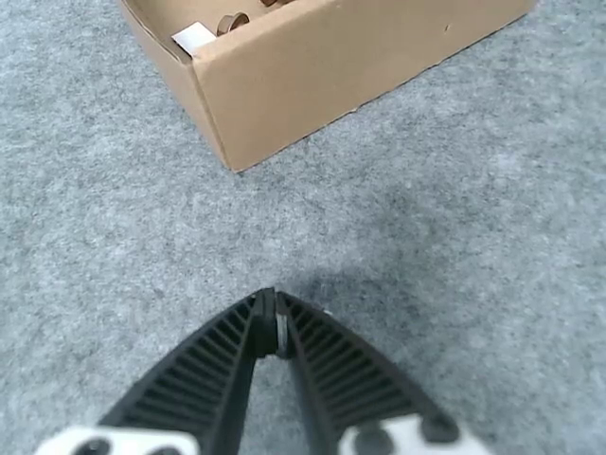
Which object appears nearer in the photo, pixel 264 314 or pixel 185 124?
pixel 264 314

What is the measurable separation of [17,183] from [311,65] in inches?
5.78

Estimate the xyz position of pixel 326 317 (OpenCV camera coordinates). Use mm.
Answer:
(6, 24, 114)

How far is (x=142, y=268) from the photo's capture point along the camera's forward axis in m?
0.180

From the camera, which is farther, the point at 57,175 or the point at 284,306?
the point at 57,175

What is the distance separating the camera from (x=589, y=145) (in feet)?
0.638

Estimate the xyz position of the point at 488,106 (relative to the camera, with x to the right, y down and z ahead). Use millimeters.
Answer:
(90, -58, 207)

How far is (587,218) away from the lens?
0.180 metres

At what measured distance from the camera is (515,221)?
0.181 meters

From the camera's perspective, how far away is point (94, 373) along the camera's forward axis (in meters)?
0.163

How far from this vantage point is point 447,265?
0.174 m

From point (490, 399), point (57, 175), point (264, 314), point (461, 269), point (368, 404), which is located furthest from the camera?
point (57, 175)

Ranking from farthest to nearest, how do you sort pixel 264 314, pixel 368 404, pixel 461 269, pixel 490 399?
pixel 461 269 → pixel 490 399 → pixel 264 314 → pixel 368 404

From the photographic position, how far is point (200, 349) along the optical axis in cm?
10.0

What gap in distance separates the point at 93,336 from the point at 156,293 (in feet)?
0.094

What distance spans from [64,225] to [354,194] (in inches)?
5.07

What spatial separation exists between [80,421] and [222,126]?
0.123 meters

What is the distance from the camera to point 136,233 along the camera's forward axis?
186 mm

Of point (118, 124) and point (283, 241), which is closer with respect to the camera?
point (283, 241)

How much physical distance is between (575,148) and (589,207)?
3.0cm

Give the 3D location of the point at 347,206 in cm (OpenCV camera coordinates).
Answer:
(2.0, -1.0, 18.8)

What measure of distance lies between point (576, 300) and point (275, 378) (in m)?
0.120

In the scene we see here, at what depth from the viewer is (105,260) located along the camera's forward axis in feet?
0.597
